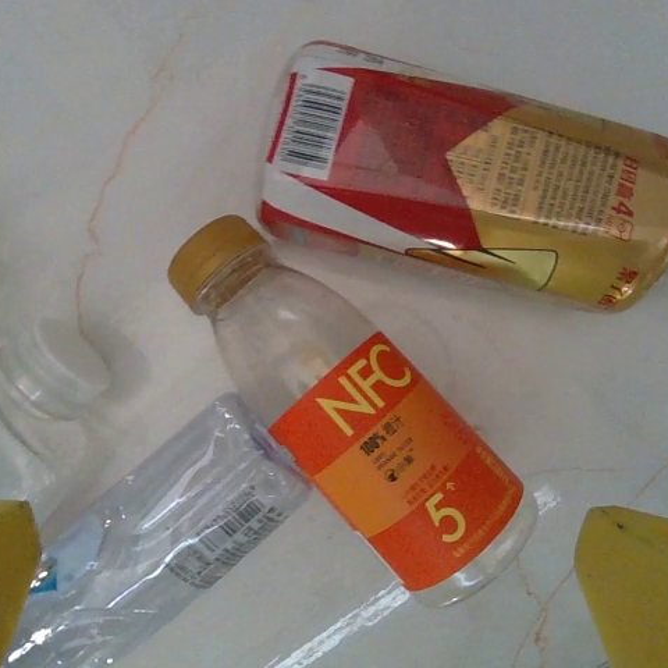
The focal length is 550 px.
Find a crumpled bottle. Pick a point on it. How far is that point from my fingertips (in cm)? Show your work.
Where the fingertips would meet: pixel (307, 529), depth ≈ 9.4 cm
Crumpled bottle: pixel (156, 536), depth ≈ 20.2 cm
Forward = object depth - fingertip depth = 20.2 - 9.4 = 10.8 cm
Right of the fingertips ≈ -5.4 cm
Down from the fingertips ≈ 4.2 cm
Straight-line distance = √(forward² + right² + down²) = √(10.8² + (-5.4)² + 4.2²) = 12.8 cm
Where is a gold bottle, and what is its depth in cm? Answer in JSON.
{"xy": [483, 174], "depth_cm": 17.4}
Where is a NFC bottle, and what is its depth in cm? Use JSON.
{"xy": [393, 459], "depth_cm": 18.0}
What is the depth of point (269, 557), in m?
0.24
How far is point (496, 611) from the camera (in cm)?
23.4
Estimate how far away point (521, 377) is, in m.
0.23
